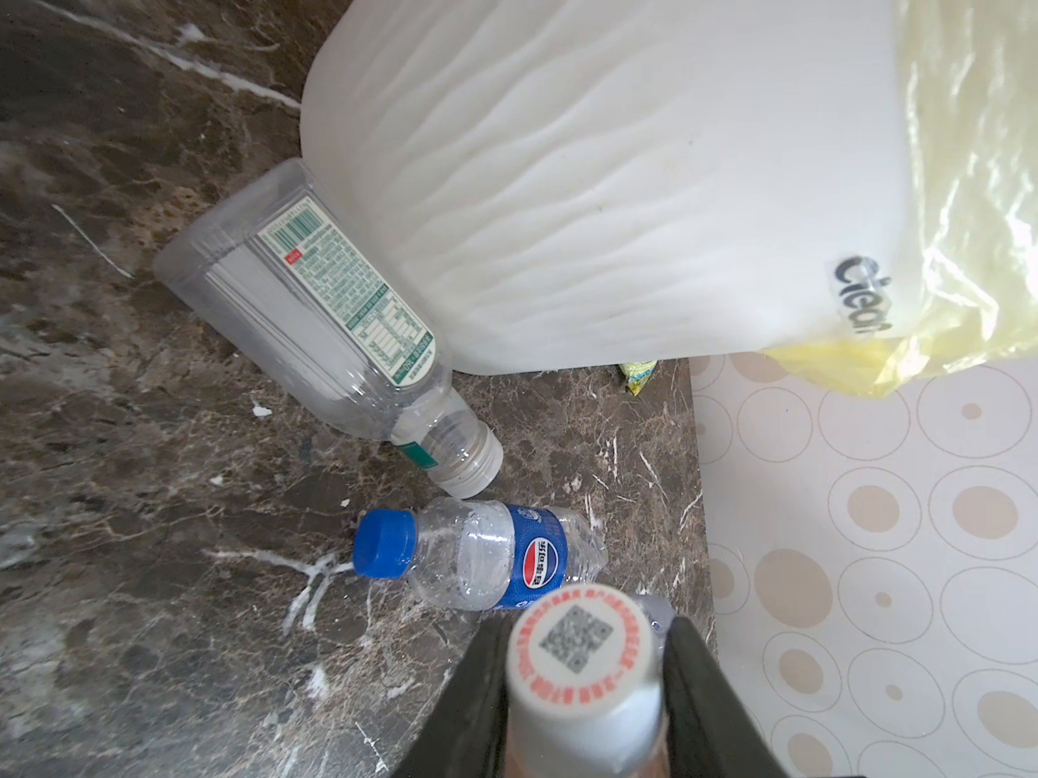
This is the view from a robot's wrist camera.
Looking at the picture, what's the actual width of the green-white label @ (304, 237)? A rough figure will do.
26 millimeters.
